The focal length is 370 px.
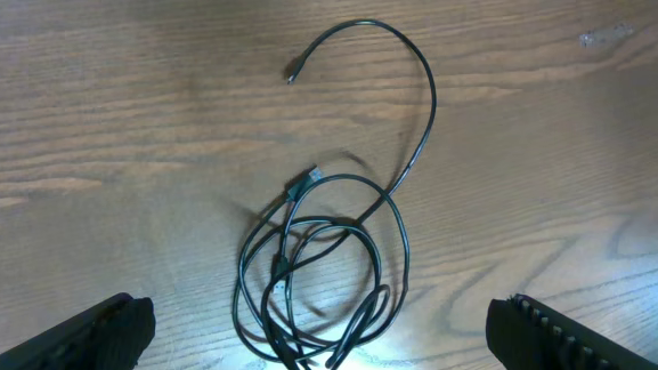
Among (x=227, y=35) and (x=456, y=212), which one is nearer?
(x=227, y=35)

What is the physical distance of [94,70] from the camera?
0.329 meters

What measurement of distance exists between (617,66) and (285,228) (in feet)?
1.496

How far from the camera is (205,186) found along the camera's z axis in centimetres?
34.6

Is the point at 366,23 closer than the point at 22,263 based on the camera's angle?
No

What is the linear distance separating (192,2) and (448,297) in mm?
395

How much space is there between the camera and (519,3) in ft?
1.425

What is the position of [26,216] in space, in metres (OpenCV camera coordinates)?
(-0.260, 0.027, 0.311)

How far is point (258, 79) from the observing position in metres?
0.361

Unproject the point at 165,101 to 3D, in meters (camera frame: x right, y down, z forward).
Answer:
(-0.152, -0.078, 0.341)

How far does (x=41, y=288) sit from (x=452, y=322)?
0.392m

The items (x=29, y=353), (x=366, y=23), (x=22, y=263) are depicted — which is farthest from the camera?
(x=366, y=23)

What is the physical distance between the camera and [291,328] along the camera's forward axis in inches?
14.05

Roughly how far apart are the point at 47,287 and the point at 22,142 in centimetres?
12.7

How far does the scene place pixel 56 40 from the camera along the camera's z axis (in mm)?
323

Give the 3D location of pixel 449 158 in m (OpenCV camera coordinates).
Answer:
(0.131, -0.029, 0.404)

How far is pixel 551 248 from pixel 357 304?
0.784ft

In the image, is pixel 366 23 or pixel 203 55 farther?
pixel 366 23

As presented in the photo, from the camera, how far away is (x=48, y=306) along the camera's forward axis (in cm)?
31.2

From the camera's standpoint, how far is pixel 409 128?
39.5cm

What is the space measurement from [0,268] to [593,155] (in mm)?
623

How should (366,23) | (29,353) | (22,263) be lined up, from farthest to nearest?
(366,23) > (22,263) > (29,353)

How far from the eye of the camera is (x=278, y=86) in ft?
1.200
